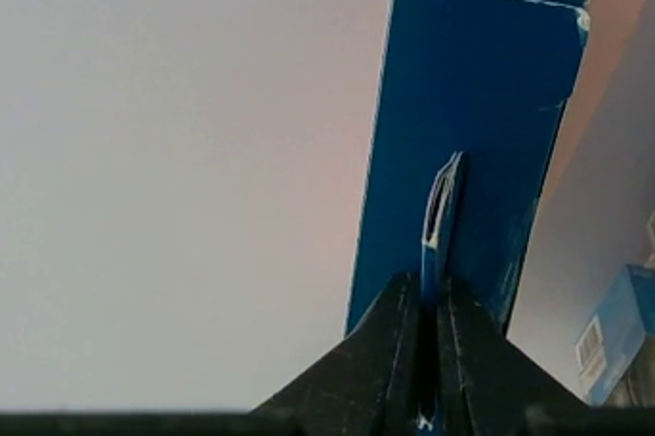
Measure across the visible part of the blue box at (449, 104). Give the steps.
Physical span ≈ 2.9 cm
Edge pixels: (378, 94), (558, 120)
Span in the image = √((558 - 378)² + (120 - 94)²) = 182 px
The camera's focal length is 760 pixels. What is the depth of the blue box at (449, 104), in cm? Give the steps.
Distance from the camera = focal length · physical span / span in the image = 760 · 2.9 / 182 = 12.1 cm
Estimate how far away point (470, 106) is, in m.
0.121
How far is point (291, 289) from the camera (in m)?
0.522
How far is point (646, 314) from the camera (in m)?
0.440
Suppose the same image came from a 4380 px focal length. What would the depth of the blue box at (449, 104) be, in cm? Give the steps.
Distance from the camera = focal length · physical span / span in the image = 4380 · 2.9 / 182 = 69.8 cm
